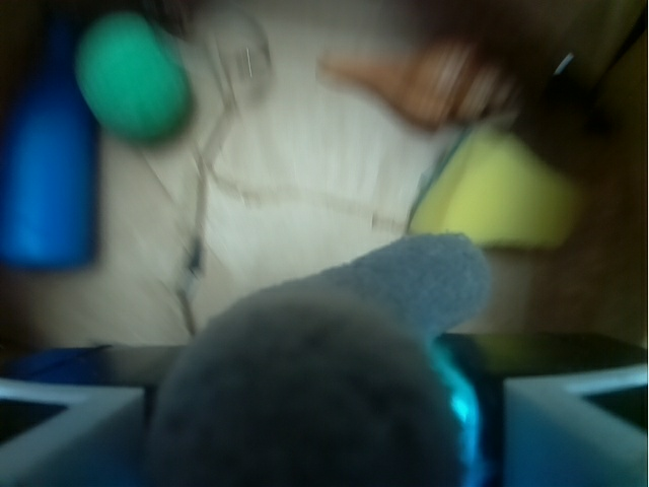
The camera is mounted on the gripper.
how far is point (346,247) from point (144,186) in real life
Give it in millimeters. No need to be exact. 98
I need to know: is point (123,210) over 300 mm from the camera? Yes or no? No
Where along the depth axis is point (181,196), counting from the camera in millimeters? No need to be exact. 154
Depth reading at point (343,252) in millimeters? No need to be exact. 157
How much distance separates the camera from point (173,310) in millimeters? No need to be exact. 153
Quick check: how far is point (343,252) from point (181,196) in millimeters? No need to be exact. 80
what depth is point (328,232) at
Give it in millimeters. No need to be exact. 158
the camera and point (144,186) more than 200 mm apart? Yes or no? No
